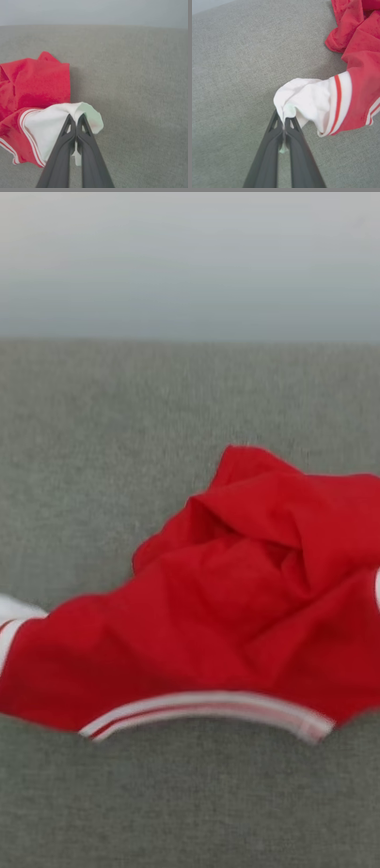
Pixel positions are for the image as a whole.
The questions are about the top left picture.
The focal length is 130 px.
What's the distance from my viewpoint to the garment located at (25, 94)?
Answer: About 186 mm.
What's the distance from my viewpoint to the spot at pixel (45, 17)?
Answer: About 539 mm.
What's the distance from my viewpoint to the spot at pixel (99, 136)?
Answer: About 221 mm.
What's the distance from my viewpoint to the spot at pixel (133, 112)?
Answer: About 230 mm.
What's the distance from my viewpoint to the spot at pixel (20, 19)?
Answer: About 579 mm.
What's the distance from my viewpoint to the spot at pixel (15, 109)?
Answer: About 193 mm.
